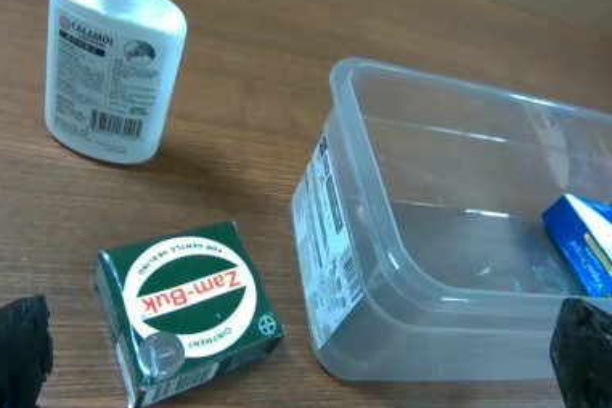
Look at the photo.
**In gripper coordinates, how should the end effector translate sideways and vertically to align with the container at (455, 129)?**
Right: 9 cm and down: 5 cm

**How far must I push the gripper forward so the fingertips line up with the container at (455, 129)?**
20 cm

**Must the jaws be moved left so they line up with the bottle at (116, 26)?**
Yes

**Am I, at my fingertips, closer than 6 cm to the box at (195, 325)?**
No

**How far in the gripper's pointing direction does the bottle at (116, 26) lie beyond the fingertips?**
15 cm

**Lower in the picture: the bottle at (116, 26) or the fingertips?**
The fingertips

